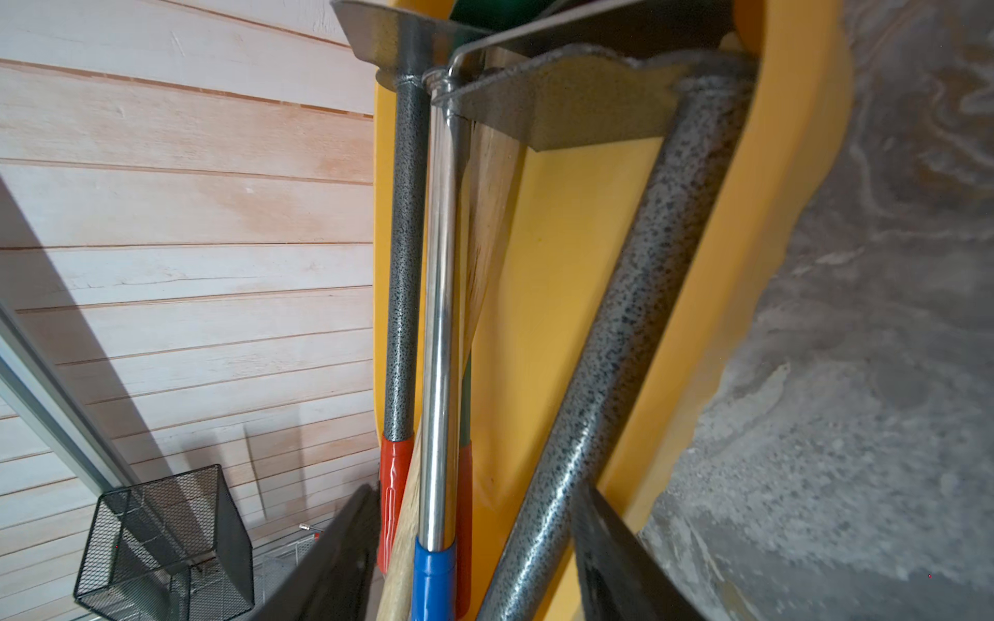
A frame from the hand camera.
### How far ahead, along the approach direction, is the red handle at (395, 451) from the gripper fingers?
about 4.8 inches

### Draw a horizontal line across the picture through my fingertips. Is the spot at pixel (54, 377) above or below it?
above

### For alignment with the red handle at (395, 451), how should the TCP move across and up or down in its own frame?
left by 2.4 inches, then down by 4.5 inches

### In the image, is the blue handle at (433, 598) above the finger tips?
no

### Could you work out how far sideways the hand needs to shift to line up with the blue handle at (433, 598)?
left by 1.0 inches

